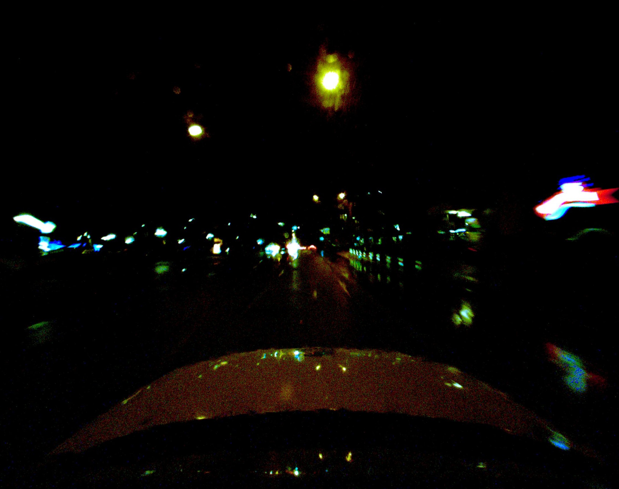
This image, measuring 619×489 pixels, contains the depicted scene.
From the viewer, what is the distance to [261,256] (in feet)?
219

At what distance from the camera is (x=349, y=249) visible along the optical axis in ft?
101

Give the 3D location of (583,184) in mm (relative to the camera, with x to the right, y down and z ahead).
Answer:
(8559, -1841, 8533)

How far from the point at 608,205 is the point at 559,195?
1.71 meters

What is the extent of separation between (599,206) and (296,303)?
9.52 m

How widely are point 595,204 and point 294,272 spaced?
10.8 m

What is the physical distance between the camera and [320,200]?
5719 cm

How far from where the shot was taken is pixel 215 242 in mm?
47084

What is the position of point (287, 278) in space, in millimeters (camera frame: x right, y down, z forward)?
(-885, 1356, 11210)

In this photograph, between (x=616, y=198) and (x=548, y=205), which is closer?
(x=616, y=198)

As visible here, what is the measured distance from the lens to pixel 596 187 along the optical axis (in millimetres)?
8164

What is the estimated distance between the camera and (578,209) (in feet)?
29.2

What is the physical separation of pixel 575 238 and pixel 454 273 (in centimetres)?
317

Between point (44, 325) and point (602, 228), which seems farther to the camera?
point (602, 228)

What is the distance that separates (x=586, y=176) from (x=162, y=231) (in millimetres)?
33784

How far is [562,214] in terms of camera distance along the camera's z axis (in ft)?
31.5

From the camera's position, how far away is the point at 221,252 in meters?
47.5

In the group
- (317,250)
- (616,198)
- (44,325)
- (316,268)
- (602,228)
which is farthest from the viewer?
(317,250)

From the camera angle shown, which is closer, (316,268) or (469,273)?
(469,273)

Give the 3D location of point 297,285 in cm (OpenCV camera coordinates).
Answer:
(-41, 134, 904)

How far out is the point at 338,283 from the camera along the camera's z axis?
938 centimetres

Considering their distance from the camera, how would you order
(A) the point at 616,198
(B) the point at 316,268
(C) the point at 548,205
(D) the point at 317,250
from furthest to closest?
(D) the point at 317,250 → (B) the point at 316,268 → (C) the point at 548,205 → (A) the point at 616,198

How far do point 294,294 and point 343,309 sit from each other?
2.06 m
